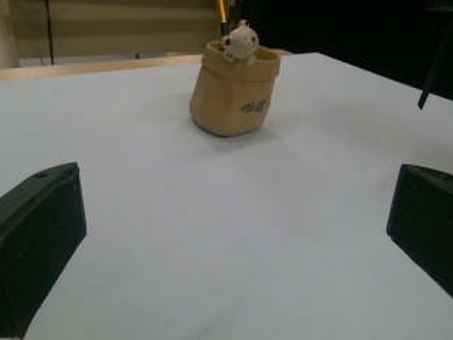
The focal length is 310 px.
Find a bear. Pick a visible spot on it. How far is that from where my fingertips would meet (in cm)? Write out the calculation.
Where the fingertips would meet: at (230, 175), depth: about 11.2 cm
Bear: at (241, 41), depth: about 25.4 cm
Ahead = object depth - fingertip depth = 25.4 - 11.2 = 14.2 cm
Right of the fingertips: about 2.2 cm
Down from the fingertips: about -10.8 cm
Distance = sqrt(ahead^2 + right^2 + down^2) = sqrt(14.2^2 + 2.2^2 + (-10.8)^2) = 18.0 cm
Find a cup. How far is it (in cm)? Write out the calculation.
Position in the image: (232, 89)
Edges: (197, 79), (270, 99)
Size in pixels = sqrt((270 - 197)^2 + (99 - 79)^2) = 76 px
Actual size: about 7.5 cm
Distance = focal length * actual size / size in pixels = 310 * 7.5 / 76 = 30.6 cm
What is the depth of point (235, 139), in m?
0.311
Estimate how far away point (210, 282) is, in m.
0.172
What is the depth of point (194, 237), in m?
0.197
